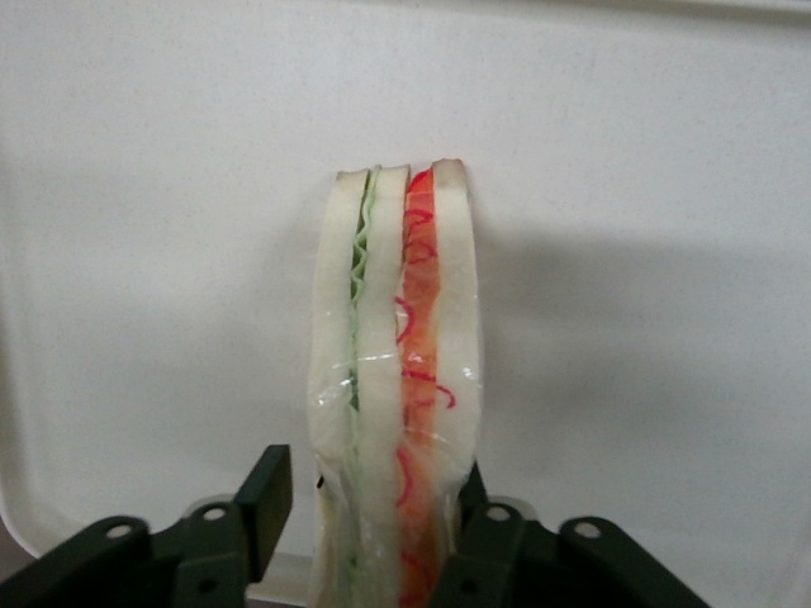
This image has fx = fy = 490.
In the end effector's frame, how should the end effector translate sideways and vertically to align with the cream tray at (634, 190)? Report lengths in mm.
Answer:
right 93, then up 92
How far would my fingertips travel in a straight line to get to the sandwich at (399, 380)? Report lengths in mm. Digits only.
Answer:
42
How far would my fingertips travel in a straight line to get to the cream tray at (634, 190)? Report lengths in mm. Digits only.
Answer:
133
